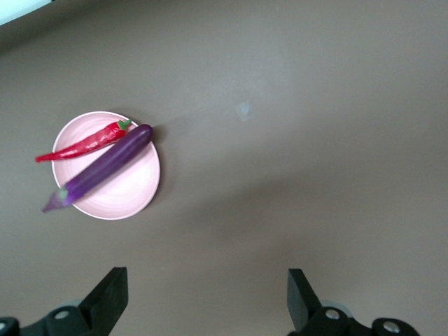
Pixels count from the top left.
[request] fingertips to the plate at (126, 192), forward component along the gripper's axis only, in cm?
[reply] 35.2
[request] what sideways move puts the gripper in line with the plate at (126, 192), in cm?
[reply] left by 18.1
